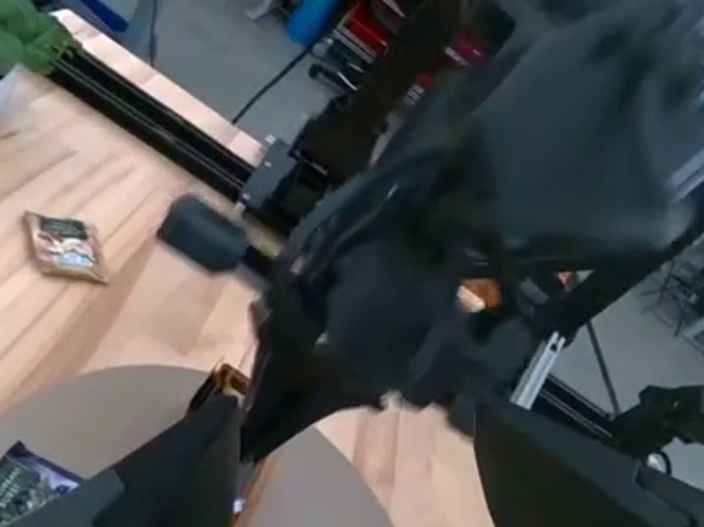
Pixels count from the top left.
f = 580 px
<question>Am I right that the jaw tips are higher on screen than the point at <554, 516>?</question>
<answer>Yes.</answer>
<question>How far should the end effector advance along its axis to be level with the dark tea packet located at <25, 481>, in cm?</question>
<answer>The forward distance from the fingertips along the gripper's axis to the dark tea packet located at <25, 481> is 20.6 centimeters.</answer>
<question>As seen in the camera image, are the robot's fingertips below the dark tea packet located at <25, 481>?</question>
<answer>No.</answer>
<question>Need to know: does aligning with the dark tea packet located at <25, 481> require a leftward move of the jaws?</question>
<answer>yes</answer>
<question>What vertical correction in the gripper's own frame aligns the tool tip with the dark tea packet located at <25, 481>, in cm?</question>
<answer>For the arm to point straight at the dark tea packet located at <25, 481>, its up/down shift in the end effector's frame is 16.0 centimeters down.</answer>
